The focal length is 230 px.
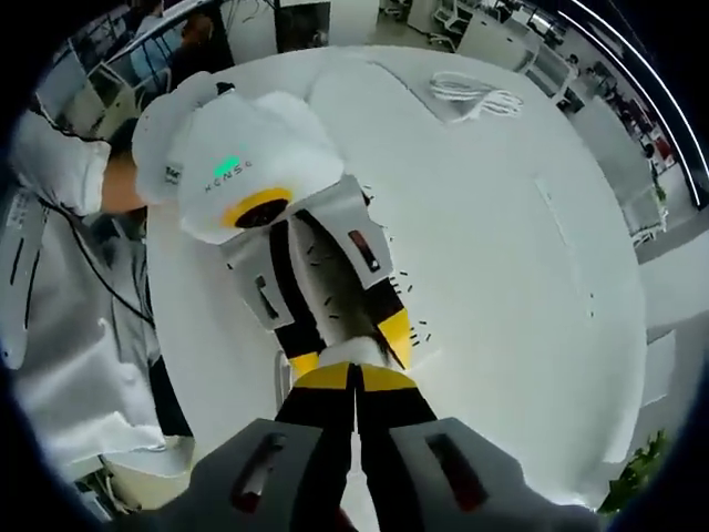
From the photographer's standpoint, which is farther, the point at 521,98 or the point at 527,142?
the point at 521,98

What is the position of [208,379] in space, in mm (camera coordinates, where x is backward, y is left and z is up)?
(-174, 141, -112)

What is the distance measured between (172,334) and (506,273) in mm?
381

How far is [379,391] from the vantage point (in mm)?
82

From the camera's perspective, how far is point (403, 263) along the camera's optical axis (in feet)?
0.75

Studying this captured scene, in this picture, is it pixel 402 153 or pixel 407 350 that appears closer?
pixel 407 350

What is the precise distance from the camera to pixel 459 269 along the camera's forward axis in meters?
0.23

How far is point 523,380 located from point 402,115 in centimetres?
39.7

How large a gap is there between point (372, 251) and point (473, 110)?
1.107 feet

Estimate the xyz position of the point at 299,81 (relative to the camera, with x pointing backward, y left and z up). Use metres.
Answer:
(-0.296, 0.092, 0.303)

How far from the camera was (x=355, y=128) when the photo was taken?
27.2 cm

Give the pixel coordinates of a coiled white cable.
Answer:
(474, 94)

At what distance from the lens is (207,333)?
0.611ft

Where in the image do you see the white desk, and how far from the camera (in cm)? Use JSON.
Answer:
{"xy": [532, 277], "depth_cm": 24.5}

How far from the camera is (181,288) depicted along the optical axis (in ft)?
0.63

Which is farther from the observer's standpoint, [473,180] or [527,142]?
[527,142]

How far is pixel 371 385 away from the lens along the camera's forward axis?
0.09m

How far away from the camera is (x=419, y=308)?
21.7cm

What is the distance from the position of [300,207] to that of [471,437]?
0.449 ft
